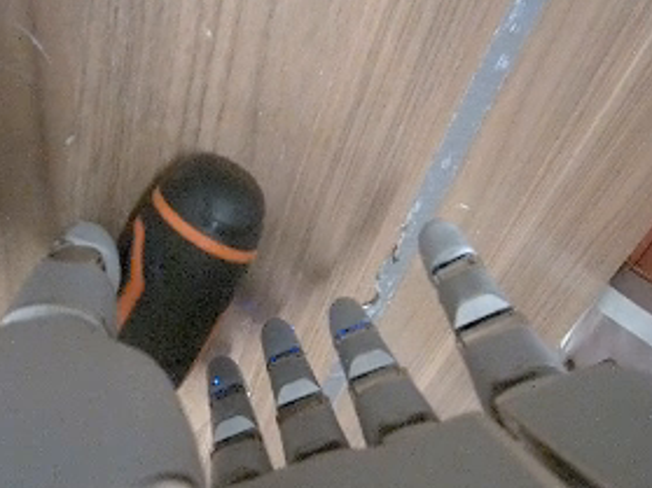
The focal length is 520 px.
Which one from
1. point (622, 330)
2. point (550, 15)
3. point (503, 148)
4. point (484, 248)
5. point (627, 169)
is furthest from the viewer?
point (622, 330)

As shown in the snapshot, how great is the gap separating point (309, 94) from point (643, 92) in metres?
0.148

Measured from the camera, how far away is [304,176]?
0.152 metres

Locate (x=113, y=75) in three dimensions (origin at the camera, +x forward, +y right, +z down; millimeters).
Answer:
(107, -45, -33)

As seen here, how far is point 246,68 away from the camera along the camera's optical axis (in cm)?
12.5

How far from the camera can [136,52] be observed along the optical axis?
10.8 cm

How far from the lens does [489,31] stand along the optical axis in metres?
0.167

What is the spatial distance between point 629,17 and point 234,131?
139mm

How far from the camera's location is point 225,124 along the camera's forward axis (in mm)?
129

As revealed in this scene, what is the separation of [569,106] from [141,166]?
0.153 m

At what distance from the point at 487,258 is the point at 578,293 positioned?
0.096 meters

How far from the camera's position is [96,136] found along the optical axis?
0.361 feet

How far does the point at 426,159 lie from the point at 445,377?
0.388 ft

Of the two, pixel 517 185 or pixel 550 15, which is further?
pixel 517 185

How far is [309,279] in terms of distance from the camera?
175mm

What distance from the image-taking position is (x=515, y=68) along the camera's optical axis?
0.595 ft

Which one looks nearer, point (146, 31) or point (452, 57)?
point (146, 31)

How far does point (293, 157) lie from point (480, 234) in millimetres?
100

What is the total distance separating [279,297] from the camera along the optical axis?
17.1cm

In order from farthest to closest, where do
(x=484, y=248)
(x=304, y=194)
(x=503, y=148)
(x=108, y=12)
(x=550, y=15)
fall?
(x=484, y=248) > (x=503, y=148) > (x=550, y=15) > (x=304, y=194) > (x=108, y=12)

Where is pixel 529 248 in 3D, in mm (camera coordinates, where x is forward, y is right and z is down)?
(247, 82, 4)

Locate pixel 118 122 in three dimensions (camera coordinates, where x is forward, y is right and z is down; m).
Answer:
(0.112, -0.046, -0.025)

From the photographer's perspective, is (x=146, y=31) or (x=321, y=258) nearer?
(x=146, y=31)
